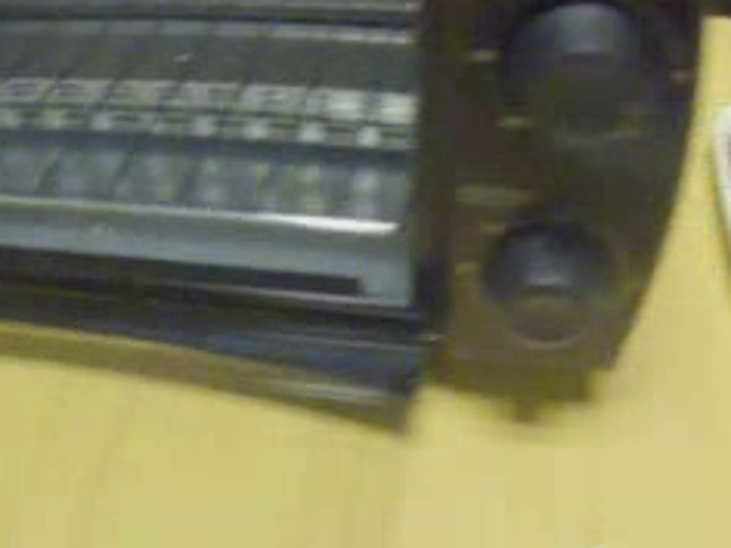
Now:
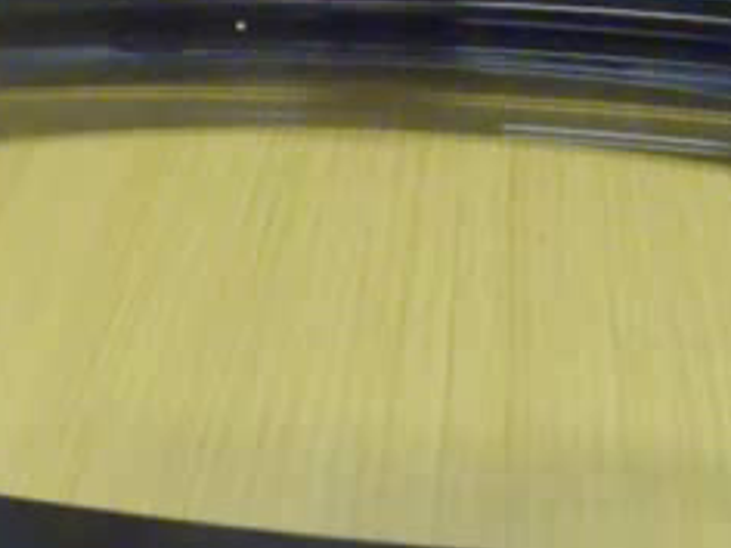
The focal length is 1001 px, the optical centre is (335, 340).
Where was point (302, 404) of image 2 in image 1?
out of view
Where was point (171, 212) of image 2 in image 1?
out of view
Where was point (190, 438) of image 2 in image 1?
out of view
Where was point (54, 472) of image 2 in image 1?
out of view
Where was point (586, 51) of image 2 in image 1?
[179, 315]
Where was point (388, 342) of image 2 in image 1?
out of view
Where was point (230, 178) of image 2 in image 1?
out of view
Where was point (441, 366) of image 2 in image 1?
out of view
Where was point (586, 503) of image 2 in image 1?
out of view
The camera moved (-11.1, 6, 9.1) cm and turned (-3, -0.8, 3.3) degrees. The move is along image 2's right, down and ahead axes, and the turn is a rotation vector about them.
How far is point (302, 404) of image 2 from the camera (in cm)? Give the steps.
In image 1: out of view, so can't triangulate
Estimated depth: about 19.6 cm
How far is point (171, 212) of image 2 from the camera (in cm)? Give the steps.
In image 1: out of view, so can't triangulate
Estimated depth: about 24.2 cm
